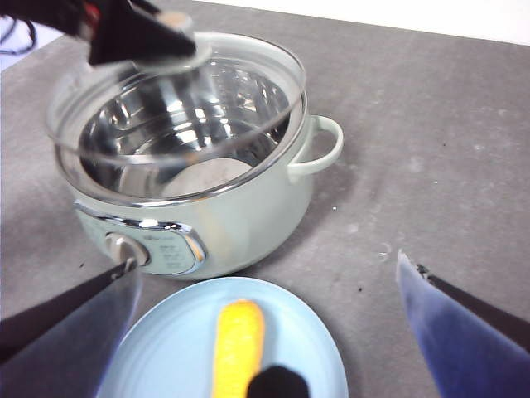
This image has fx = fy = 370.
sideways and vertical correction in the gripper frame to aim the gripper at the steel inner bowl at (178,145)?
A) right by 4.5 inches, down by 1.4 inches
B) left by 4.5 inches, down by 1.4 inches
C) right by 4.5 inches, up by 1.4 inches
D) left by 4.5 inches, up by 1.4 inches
B)
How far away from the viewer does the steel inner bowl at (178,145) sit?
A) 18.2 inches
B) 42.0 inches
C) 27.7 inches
A)
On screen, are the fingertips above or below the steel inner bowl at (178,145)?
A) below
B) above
A)
